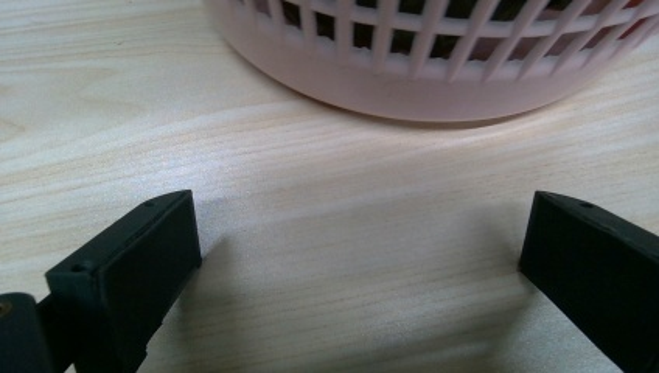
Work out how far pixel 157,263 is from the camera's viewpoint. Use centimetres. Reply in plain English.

The depth of pixel 157,263 is 7.2 cm.

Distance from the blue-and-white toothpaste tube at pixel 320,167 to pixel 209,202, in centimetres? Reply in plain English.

This photo doesn't show any blue-and-white toothpaste tube.

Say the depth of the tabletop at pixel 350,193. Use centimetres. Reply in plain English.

The estimated depth of the tabletop at pixel 350,193 from the camera is 11.4 cm.

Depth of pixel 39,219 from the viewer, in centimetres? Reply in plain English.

By my estimate, pixel 39,219 is 11.0 cm from the camera.

